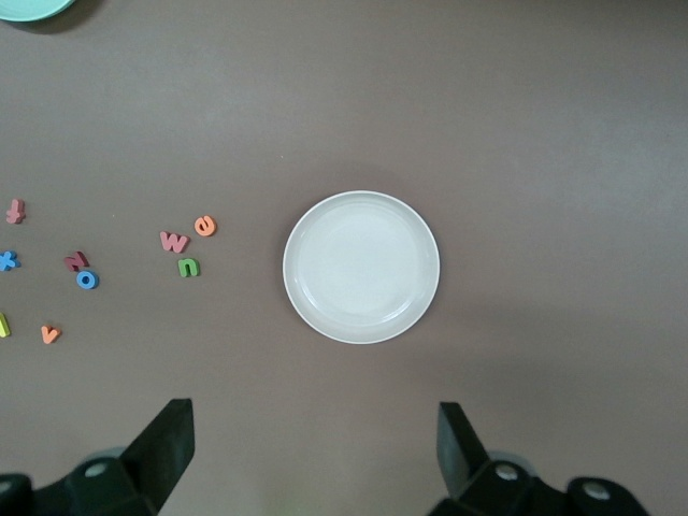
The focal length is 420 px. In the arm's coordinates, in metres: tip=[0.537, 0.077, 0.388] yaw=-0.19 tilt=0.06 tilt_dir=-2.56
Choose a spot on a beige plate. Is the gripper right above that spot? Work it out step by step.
Beige plate: at (361, 268)
Where the gripper would land: (347, 259)
Gap right in the picture ~ 0.018 m
Gap up in the picture ~ -0.012 m
Picture right, in the arm's axes = (cos(yaw), sin(yaw)) = (cos(-0.19), sin(-0.19)) = (0.982, -0.189)
Picture up, in the arm's axes = (-sin(yaw), cos(yaw)) = (0.189, 0.982)
Move = gap right * picture right + gap up * picture up = 0.018 * (0.982, -0.189) + (-0.012) * (0.189, 0.982) = (0.015, -0.015) m
New position = tip + move = (0.537, 0.077) + (0.015, -0.015) = (0.552, 0.062) m
Distance to move = sqrt(0.015**2 + (-0.015)**2) = 0.021 m
Lined up (within 0.02 m)? 0.021 >= 0.02, so no
